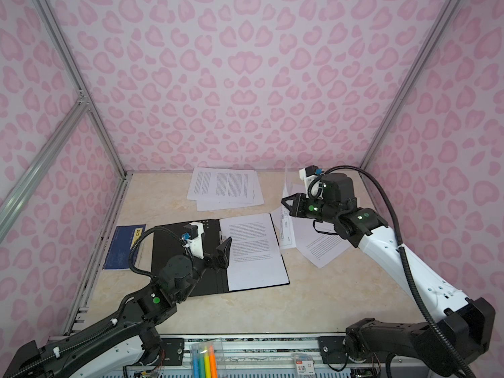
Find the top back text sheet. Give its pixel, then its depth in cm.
(205, 184), 118.0 cm
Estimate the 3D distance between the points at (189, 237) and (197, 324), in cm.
36.1
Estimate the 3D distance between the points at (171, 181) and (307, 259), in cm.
70.3
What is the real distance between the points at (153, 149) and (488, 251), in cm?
121.6
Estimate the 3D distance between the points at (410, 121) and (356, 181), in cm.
34.1
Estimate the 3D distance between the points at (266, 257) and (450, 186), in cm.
63.3
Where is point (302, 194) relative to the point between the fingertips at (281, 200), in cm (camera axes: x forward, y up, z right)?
-10.5, 1.9, 3.3
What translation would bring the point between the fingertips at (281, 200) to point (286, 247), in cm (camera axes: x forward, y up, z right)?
-3.6, -13.6, 0.8
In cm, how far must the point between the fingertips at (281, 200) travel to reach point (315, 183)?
14.3
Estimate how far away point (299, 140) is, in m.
1.137
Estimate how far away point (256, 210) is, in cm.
108.6
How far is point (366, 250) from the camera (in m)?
0.528
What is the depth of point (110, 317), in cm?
51.7
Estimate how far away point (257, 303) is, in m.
0.843
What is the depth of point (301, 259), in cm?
93.5
